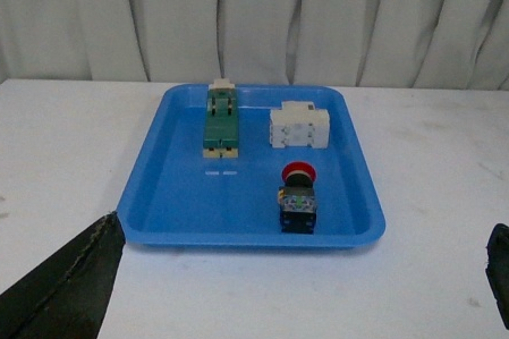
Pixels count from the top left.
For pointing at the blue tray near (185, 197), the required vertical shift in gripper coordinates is down.
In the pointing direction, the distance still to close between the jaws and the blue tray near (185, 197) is 0.325 m.
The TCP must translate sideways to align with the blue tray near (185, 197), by 0.089 m to the left.
